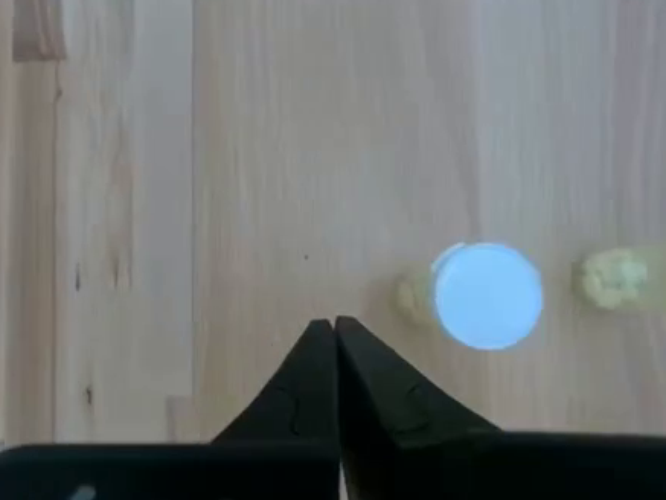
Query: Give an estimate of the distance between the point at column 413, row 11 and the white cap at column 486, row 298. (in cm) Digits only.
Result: 12.4
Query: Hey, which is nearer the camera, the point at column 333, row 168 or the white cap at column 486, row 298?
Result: white cap at column 486, row 298
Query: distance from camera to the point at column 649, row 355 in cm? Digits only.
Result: 18.9
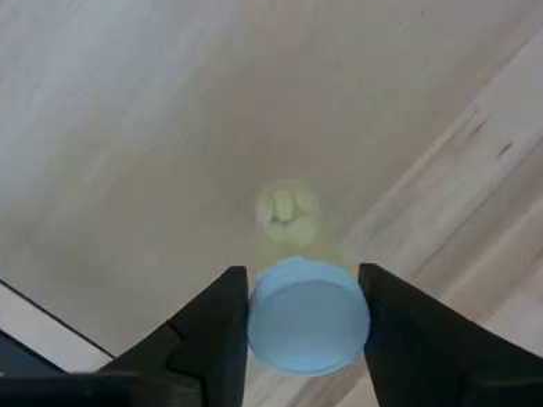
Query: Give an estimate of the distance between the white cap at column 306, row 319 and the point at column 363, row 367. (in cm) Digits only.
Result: 28.8
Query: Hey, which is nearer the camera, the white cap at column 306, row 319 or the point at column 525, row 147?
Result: white cap at column 306, row 319
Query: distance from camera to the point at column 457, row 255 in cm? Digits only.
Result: 33.9
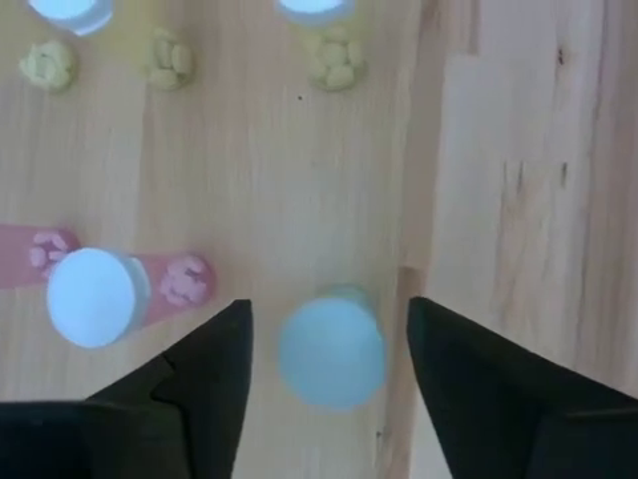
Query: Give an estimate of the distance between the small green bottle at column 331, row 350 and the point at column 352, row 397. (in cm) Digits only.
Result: 1.1
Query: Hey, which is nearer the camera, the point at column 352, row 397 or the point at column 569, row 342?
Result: point at column 352, row 397
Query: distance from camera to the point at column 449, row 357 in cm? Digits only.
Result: 8.5
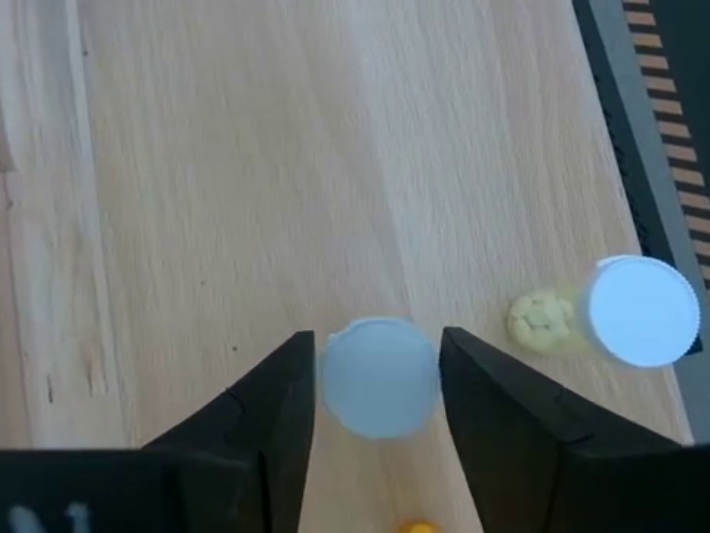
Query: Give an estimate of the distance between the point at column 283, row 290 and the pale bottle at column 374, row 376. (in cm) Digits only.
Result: 7.5
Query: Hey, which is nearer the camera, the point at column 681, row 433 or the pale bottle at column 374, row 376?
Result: pale bottle at column 374, row 376
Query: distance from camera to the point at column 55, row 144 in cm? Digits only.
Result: 32.6
